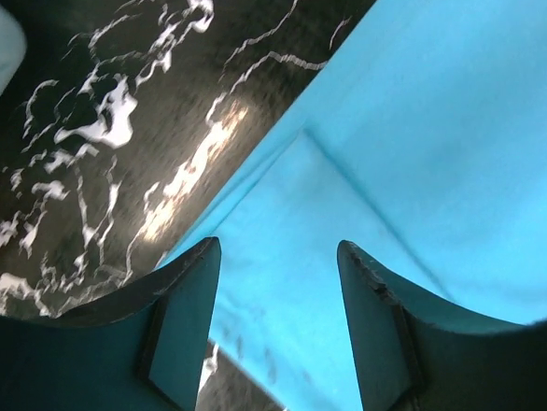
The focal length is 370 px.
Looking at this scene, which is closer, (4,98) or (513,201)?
(513,201)

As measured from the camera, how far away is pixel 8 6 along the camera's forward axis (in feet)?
0.678

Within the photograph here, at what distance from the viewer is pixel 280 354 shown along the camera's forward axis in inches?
8.98

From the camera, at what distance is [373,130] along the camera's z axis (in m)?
0.191

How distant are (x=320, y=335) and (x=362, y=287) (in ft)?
0.398

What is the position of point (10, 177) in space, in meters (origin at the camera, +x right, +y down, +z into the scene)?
(-0.166, -0.017, 0.231)

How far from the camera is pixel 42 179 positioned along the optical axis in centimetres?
22.8

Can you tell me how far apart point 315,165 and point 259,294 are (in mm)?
85

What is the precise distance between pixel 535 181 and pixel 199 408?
25.0 centimetres

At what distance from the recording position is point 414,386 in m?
0.069

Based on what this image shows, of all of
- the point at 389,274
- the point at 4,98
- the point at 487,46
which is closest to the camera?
the point at 389,274

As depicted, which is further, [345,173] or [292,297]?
[292,297]

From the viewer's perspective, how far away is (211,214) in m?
0.214

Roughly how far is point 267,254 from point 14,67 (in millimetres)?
174

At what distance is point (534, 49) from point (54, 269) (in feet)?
0.998

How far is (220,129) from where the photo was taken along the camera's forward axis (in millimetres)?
204

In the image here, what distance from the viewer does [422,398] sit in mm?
67

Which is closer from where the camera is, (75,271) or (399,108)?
(399,108)

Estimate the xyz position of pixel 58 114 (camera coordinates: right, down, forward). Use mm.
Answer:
(-127, -54, 217)

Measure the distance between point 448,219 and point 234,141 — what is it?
12.5 centimetres

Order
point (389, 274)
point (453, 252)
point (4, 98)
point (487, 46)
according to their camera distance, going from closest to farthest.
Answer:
point (389, 274) → point (487, 46) → point (453, 252) → point (4, 98)

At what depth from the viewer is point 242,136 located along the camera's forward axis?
20.3cm

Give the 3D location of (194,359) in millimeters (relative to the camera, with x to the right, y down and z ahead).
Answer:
(-25, 48, 115)
